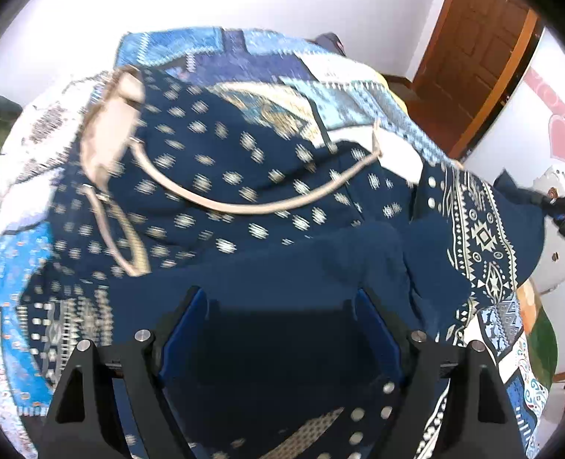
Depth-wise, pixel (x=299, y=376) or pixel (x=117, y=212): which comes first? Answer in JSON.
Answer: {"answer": "pixel (x=299, y=376)"}
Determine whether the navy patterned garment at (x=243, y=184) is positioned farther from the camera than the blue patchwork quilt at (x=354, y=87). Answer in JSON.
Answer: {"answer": false}
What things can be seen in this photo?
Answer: Navy patterned clothing, a hanger, a patchwork bedspread, a door, gripper jaws
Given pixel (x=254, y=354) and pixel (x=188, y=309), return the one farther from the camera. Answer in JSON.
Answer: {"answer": "pixel (x=254, y=354)"}
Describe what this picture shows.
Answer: A navy garment with a pale printed pattern lies with a beige hanger on a blue and white patchwork bedspread, with black gripper jaws in the foreground and a brown door in the background.
